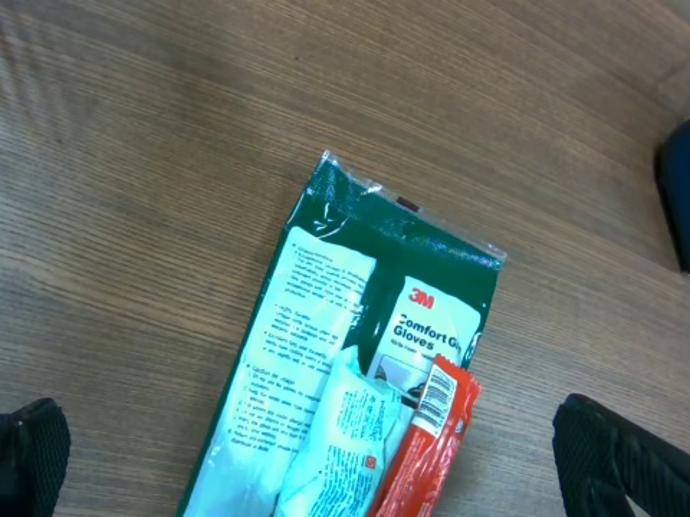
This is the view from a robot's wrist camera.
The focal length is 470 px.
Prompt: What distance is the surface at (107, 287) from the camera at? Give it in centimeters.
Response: ~22.1cm

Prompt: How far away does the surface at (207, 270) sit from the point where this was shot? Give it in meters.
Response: ~0.241m

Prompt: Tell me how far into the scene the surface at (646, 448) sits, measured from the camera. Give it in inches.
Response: ~3.0in

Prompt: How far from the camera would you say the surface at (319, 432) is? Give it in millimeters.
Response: ~224mm

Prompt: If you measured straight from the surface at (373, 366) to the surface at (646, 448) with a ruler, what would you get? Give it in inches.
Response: ~7.3in

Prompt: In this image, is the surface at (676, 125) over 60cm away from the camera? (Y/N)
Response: N

